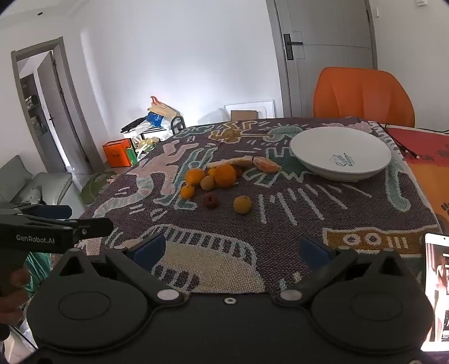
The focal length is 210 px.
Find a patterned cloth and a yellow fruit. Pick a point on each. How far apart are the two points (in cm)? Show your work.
Patterned cloth: at (308, 213), depth ≈ 28.4 cm
Yellow fruit: at (243, 204), depth ≈ 30.7 cm
Gap across the image ≈ 9.4 cm
Depth gap = 30.7 - 28.4 = 2.3 cm
Distance = √(gap across the image² + depth gap²) = √(9.4² + 2.3²) = 9.7 cm
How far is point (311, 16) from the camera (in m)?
1.188
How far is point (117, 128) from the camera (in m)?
2.393
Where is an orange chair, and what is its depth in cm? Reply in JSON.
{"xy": [363, 97], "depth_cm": 71.7}
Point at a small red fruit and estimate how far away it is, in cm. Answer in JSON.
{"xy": [210, 201], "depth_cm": 33.3}
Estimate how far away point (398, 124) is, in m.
0.637
